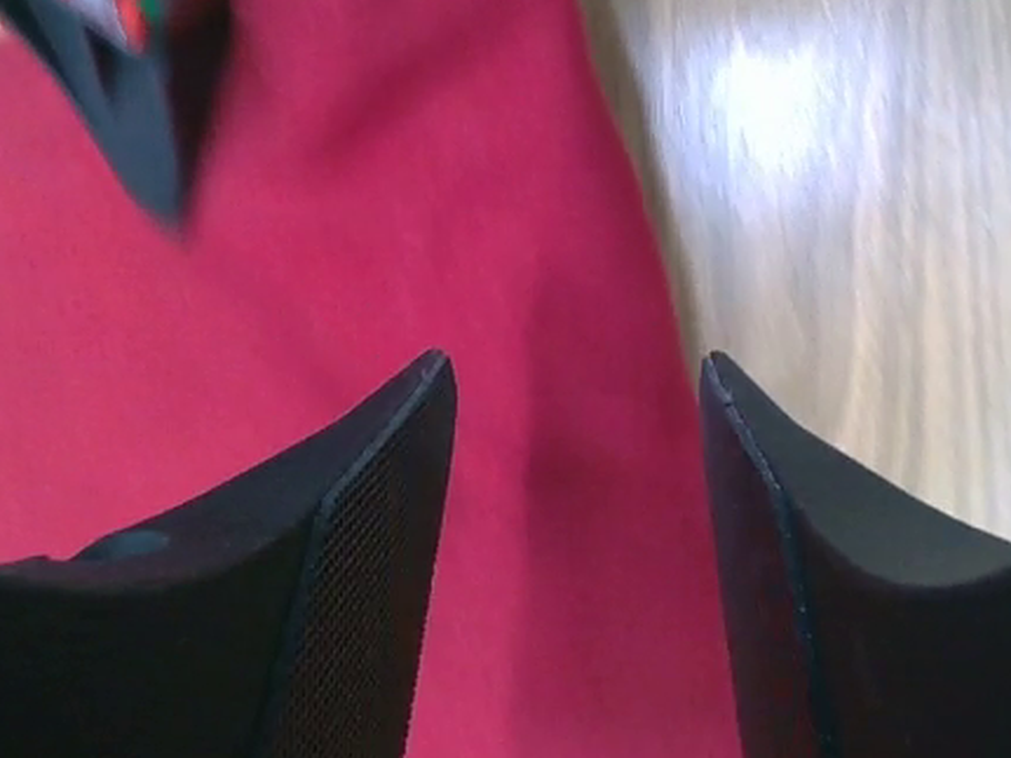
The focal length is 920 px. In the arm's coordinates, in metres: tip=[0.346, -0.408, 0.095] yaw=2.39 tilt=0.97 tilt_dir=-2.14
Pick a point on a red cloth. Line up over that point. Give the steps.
Red cloth: pixel (421, 186)
Where the gripper would land: (651, 359)
Error right in the picture: about -0.055 m
Error up in the picture: about 0.041 m
Picture right, in the arm's axes = (cos(yaw), sin(yaw)) = (cos(2.39), sin(2.39)) = (-0.731, 0.683)
Picture up, in the arm's axes = (-sin(yaw), cos(yaw)) = (-0.683, -0.731)
Move = error right * picture right + error up * picture up = -0.055 * (-0.731, 0.683) + 0.041 * (-0.683, -0.731) = (0.012, -0.068) m
New position = tip + move = (0.346, -0.408) + (0.012, -0.068) = (0.358, -0.476) m
Length of the move = sqrt(0.012^2 + (-0.068)^2) = 0.069 m
Lined up before moving (within 0.02 m)? 0.069 >= 0.02, so no
